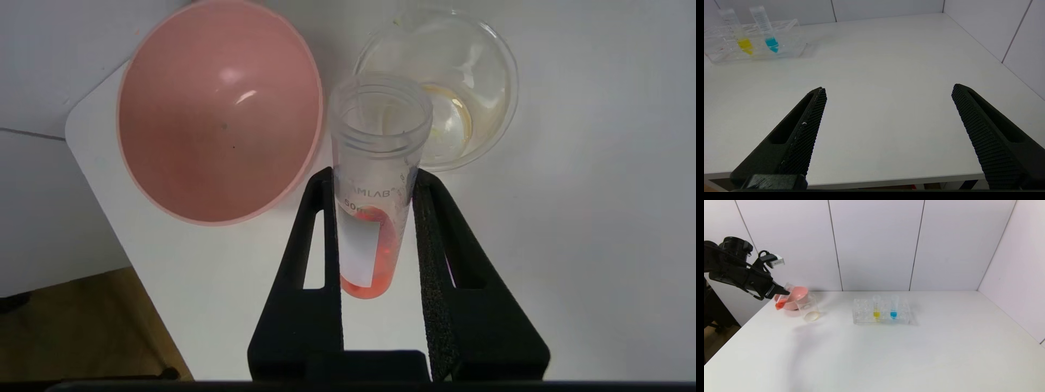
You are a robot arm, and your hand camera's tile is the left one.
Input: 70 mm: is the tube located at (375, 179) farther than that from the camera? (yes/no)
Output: Yes
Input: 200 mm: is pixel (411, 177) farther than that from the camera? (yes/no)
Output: No
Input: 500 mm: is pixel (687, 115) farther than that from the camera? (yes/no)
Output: No
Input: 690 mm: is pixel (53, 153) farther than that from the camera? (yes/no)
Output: No
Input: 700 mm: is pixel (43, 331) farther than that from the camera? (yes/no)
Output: Yes
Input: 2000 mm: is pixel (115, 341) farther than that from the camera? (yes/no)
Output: No
